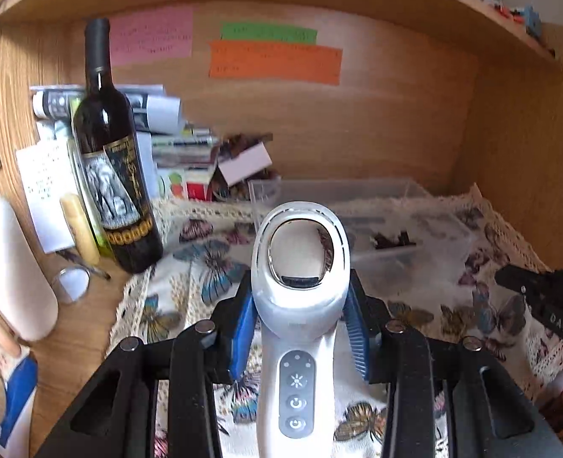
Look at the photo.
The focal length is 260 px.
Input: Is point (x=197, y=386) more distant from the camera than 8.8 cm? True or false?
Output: False.
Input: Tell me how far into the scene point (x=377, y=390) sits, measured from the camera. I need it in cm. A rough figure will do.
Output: ~19 cm.
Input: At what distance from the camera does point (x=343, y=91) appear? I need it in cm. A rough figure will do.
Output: ~38 cm.
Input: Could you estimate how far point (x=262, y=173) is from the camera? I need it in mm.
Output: ~393 mm.
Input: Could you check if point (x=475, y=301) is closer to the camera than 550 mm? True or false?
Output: True.
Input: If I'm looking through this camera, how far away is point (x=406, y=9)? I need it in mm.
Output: ~213 mm.
